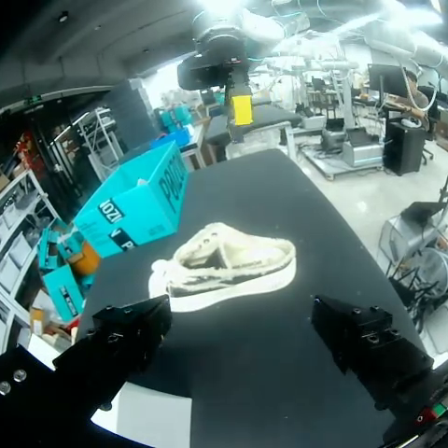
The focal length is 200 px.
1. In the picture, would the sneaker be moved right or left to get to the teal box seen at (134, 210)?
Left
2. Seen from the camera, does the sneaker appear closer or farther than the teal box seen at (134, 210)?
Closer
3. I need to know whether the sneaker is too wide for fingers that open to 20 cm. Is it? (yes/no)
No
